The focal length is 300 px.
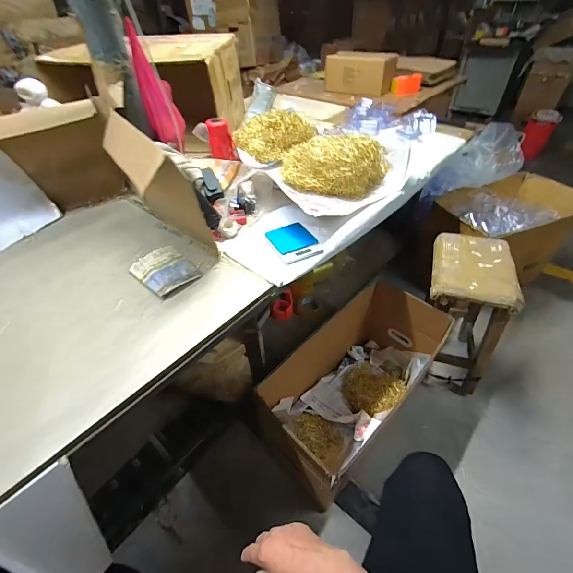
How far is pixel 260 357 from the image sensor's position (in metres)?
0.984

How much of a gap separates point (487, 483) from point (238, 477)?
0.856m

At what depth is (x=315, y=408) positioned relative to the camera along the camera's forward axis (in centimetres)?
106.2

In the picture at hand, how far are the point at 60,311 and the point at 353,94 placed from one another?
178.9 cm

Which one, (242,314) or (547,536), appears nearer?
(242,314)

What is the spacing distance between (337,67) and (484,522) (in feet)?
6.979

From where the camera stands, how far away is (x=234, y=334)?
2.621 ft

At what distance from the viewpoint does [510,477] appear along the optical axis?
1.047m

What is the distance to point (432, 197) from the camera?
1548mm

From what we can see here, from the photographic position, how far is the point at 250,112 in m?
1.388

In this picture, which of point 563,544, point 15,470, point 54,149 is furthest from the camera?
point 563,544

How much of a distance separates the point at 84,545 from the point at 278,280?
1.678 ft

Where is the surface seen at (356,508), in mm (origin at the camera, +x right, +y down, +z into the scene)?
(227, 717, 979)

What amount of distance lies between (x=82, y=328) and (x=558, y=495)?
147.7 centimetres

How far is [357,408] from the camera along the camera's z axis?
105.9 centimetres

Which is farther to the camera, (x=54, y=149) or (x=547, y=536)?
(x=547, y=536)

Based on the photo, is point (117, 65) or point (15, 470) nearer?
point (15, 470)

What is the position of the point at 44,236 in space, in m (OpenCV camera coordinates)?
(-0.654, -0.136, 0.819)

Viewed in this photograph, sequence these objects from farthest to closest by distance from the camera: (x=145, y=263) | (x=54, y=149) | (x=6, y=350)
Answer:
(x=54, y=149), (x=145, y=263), (x=6, y=350)

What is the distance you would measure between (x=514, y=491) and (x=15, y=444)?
4.549 feet

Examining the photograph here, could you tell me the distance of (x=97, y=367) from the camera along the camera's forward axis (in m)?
0.520

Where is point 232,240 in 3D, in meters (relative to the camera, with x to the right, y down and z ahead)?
(-0.137, -0.116, 0.767)

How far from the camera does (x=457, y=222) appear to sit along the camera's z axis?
1314 mm
